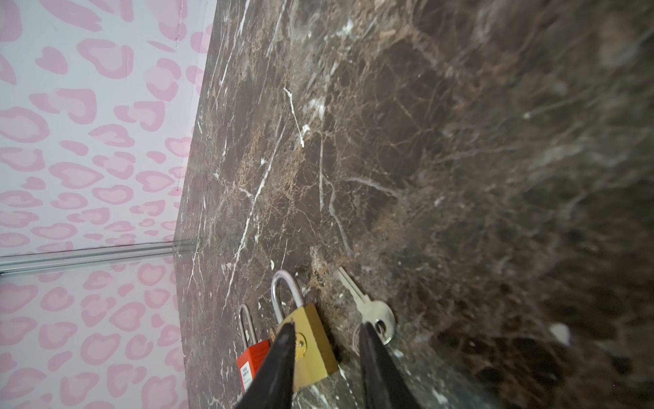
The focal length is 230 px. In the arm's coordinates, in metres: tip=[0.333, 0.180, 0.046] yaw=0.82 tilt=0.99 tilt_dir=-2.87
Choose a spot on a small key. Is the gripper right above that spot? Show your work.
Small key: at (368, 307)
Going straight down, the gripper lands at: (378, 310)
Gap right in the image ≈ -0.006 m
Gap up in the image ≈ 0.000 m
Image right, in the arm's axes = (cos(yaw), sin(yaw)) = (cos(0.82), sin(0.82)) = (0.682, 0.731)
Image up, in the arm's axes = (-sin(yaw), cos(yaw)) = (-0.731, 0.682)
Move = gap right · image right + gap up · image up = -0.006 · (0.682, 0.731) + 0.000 · (-0.731, 0.682) = (-0.004, -0.004) m
Target = tip + move = (0.333, 0.180) + (-0.004, -0.004) = (0.329, 0.176) m
Length of the move = √((-0.004)² + (-0.004)²) = 0.006 m
Lined up (within 0.02 m)? 0.006 < 0.02, so yes
